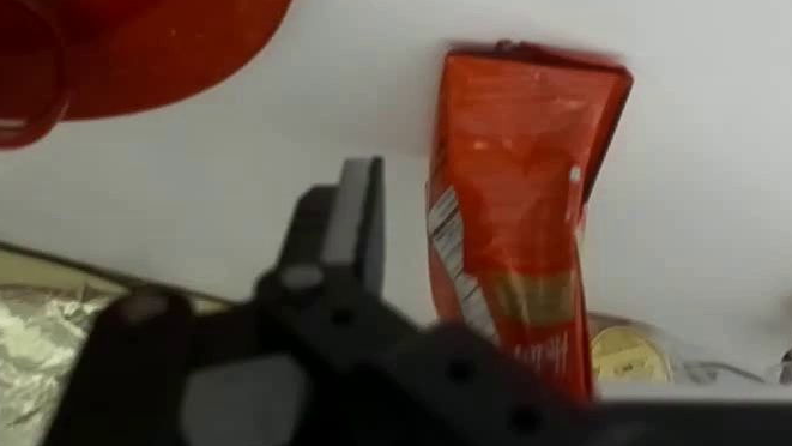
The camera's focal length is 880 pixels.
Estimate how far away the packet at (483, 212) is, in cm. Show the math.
Actual size ~ 5.5 cm
Edge pixels: (427, 205), (582, 225)
Size in pixels = sqrt((582 - 427)**2 + (225 - 205)**2) = 156 px
Distance = focal length * actual size / size in pixels = 880 * 5.5 / 156 = 31.0 cm
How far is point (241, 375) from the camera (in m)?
0.110
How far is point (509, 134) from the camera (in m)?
0.292
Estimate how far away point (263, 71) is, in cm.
33.4
